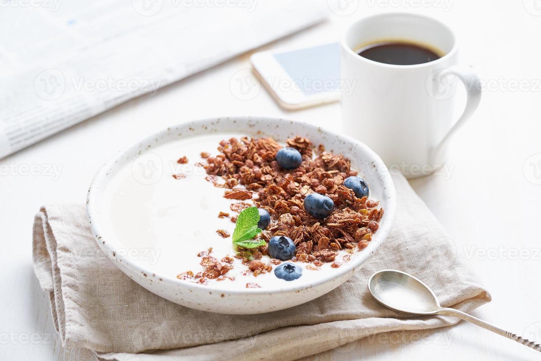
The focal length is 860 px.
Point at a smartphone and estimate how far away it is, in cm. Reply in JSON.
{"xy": [301, 75], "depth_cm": 66.3}
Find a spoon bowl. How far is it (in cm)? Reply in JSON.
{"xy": [403, 293], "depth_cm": 47.2}
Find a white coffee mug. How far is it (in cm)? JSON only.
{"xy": [405, 92], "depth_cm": 53.7}
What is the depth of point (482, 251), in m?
0.518
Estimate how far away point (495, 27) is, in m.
0.764
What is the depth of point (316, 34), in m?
0.739
